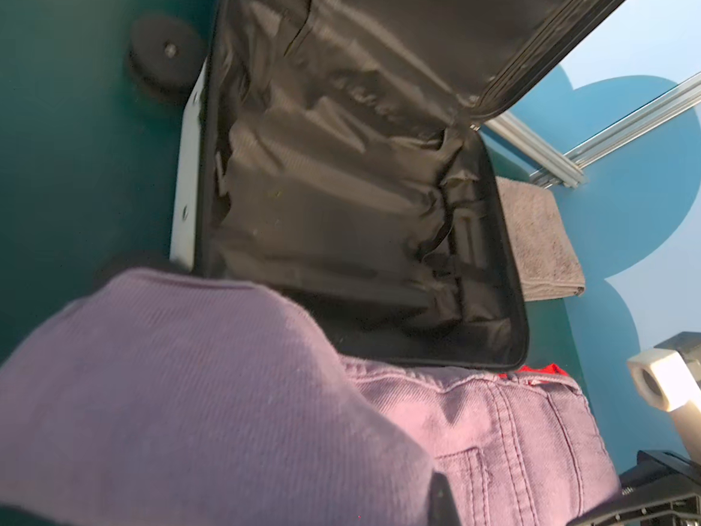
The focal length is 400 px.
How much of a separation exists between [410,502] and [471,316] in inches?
15.44

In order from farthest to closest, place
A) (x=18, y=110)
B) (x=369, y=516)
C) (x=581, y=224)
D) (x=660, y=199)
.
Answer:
1. (x=581, y=224)
2. (x=660, y=199)
3. (x=18, y=110)
4. (x=369, y=516)

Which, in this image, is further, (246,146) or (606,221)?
(606,221)

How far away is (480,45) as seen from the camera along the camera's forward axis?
46.7 cm

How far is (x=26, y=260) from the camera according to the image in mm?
294

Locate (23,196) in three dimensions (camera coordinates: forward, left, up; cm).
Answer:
(30.2, 21.2, 4.3)

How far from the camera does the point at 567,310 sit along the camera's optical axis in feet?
2.533

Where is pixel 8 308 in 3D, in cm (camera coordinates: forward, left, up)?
(28.2, 20.3, -2.4)

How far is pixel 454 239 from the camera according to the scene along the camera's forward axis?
485mm

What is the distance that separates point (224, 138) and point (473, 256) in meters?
0.297

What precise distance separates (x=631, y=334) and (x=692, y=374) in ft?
1.851

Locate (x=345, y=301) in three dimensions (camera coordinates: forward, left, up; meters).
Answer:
(0.410, 0.002, -0.036)

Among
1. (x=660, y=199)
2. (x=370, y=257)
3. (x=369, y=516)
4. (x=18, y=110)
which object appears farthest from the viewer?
(x=660, y=199)

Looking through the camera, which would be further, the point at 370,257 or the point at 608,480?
the point at 370,257

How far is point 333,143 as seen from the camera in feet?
1.464

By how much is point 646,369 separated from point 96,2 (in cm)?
50.2

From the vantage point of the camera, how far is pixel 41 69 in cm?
33.1

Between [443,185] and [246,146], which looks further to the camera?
[443,185]

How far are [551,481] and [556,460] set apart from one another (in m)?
0.012

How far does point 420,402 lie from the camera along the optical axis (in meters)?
0.235

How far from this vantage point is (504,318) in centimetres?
44.9

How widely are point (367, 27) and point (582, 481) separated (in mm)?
418

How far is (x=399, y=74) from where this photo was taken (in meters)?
0.457
